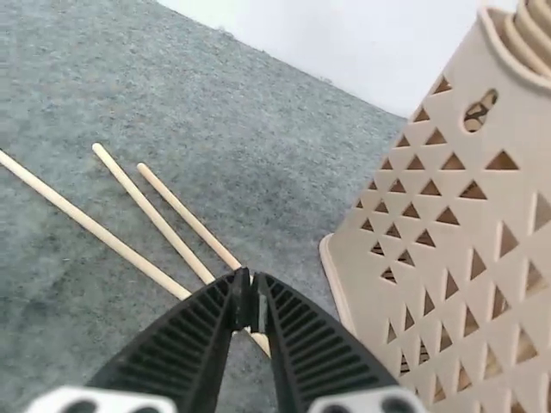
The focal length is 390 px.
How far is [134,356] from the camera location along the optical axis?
0.085 m

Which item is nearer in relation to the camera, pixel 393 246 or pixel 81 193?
pixel 393 246

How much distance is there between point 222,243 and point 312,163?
119mm

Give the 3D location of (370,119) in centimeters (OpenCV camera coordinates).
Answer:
(8.9, -9.0, 40.0)

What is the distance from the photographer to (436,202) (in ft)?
0.548

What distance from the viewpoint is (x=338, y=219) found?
28.5 cm

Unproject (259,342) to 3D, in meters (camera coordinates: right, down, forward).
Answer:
(-0.013, 0.070, 0.201)

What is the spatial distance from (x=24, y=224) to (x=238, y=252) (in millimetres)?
113

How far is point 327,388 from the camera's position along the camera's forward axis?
0.269 feet

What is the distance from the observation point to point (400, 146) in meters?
0.192

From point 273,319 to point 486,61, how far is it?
12.4 cm

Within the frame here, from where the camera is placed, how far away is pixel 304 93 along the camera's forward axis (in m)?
0.389

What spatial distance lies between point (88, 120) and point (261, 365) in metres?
0.197

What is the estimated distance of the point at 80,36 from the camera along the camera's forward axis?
0.326 m

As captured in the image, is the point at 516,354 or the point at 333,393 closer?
the point at 333,393

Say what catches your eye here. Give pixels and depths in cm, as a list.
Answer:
- worktop (103, 77): 30.0 cm
- loose chopsticks (164, 228): 22.8 cm
- basket (448, 257): 16.0 cm

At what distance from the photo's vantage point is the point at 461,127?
0.157 meters
